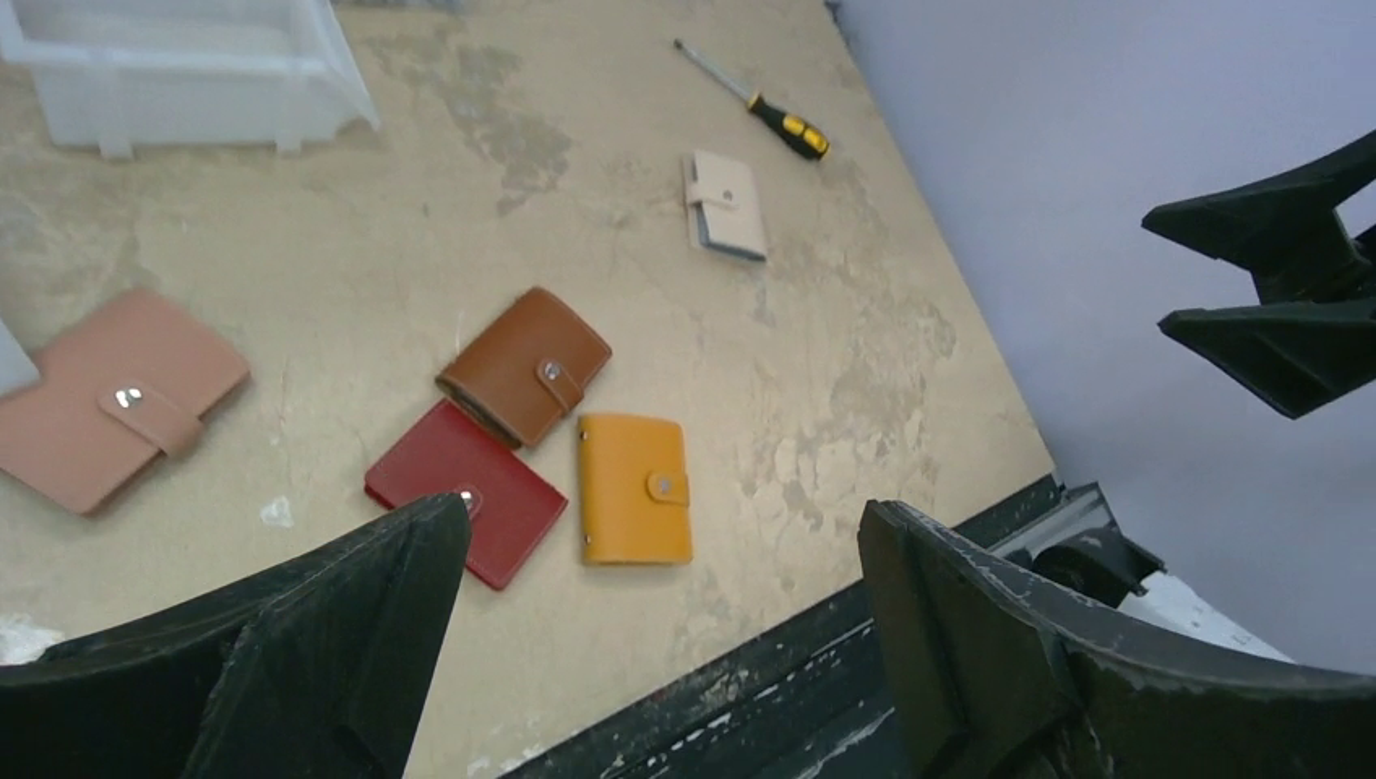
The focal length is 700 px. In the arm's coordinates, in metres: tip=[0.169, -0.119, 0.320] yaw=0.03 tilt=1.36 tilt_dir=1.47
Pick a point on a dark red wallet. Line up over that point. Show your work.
Dark red wallet: pixel (447, 458)
Going straight down, the gripper lands at: (393, 660)
Error right in the picture ≈ 0.005 m
Error up in the picture ≈ 0.114 m
Picture right, in the arm's axes = (cos(yaw), sin(yaw)) = (cos(0.03), sin(0.03)) = (1.000, 0.030)
Picture up, in the arm's axes = (-sin(yaw), cos(yaw)) = (-0.030, 1.000)
Move = error right · picture right + error up · picture up = 0.005 · (1.000, 0.030) + 0.114 · (-0.030, 1.000) = (0.002, 0.114) m
Goal = tip + move = (0.169, -0.119) + (0.002, 0.114) = (0.171, -0.005) m
Distance to move = √(0.002² + 0.114²) = 0.114 m
Already lined up (within 0.02 m)? 0.114 ≥ 0.02, so no
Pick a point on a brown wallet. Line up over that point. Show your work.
Brown wallet: pixel (518, 377)
Going straight down, the gripper lands at: (393, 660)
Error right in the picture ≈ 0.041 m
Error up in the picture ≈ 0.180 m
Picture right, in the arm's axes = (cos(yaw), sin(yaw)) = (cos(0.03), sin(0.03)) = (1.000, 0.030)
Picture up, in the arm's axes = (-sin(yaw), cos(yaw)) = (-0.030, 1.000)
Move = error right · picture right + error up · picture up = 0.041 · (1.000, 0.030) + 0.180 · (-0.030, 1.000) = (0.036, 0.181) m
Goal = tip + move = (0.169, -0.119) + (0.036, 0.181) = (0.205, 0.062) m
Distance to move = √(0.036² + 0.181²) = 0.185 m
Already lined up (within 0.02 m)? 0.185 ≥ 0.02, so no
